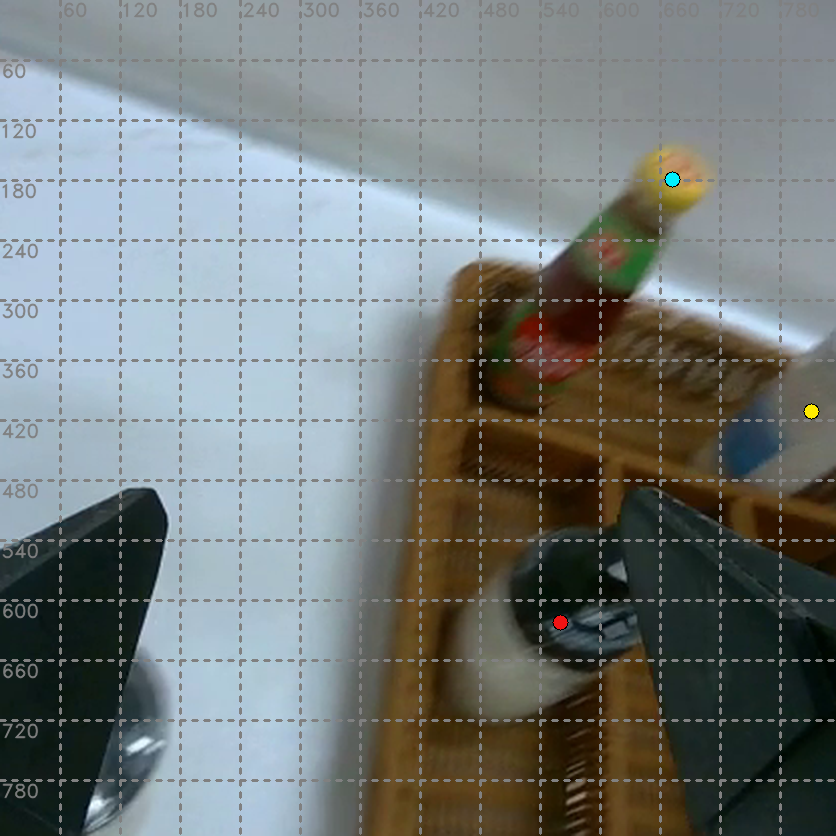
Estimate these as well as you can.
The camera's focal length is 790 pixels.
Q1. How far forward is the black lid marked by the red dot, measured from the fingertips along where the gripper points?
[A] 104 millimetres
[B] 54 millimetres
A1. B

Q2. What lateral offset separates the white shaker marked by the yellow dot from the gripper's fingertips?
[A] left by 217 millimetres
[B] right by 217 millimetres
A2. B

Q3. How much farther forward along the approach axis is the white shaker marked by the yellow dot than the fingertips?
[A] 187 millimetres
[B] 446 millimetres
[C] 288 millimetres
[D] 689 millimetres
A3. A

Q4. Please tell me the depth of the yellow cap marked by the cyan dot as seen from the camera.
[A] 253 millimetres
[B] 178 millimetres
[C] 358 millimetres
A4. C

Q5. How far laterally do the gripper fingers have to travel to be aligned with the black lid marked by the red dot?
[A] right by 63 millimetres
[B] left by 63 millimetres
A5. A

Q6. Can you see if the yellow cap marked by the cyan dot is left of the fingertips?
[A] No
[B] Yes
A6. A

